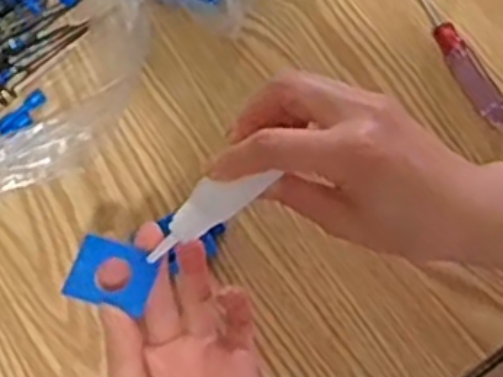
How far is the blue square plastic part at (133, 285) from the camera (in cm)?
44.7
